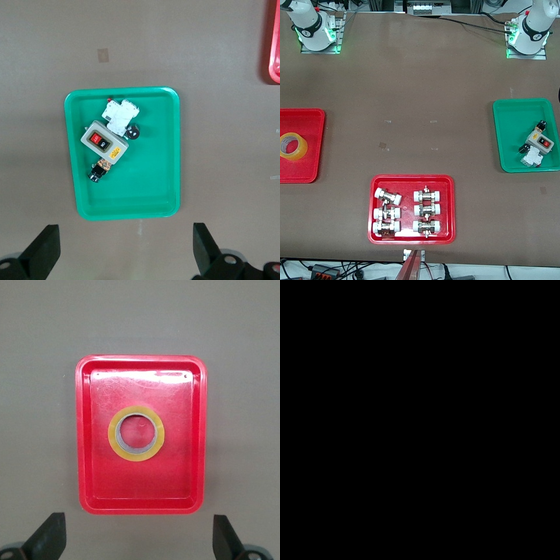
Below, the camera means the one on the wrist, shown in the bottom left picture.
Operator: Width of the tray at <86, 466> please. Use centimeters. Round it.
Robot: 27
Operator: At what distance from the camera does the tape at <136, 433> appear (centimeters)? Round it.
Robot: 55
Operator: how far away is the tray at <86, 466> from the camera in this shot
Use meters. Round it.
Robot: 0.53
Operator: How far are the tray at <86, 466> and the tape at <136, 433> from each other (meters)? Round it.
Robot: 0.13
